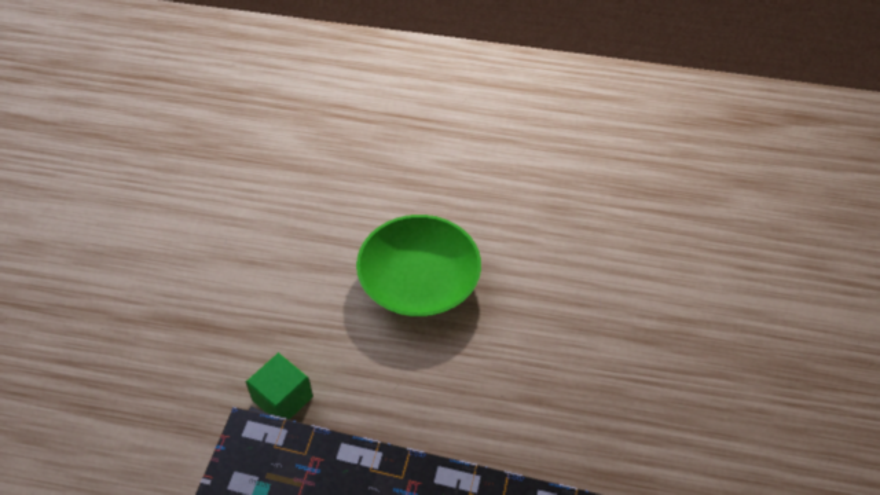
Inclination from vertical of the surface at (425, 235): 48 deg
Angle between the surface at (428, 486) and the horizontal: 0 deg
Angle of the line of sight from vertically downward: 37 deg
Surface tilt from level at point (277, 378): 0 deg
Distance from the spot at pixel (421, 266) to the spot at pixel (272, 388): 169 millimeters
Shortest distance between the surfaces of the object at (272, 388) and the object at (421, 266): 83 millimeters
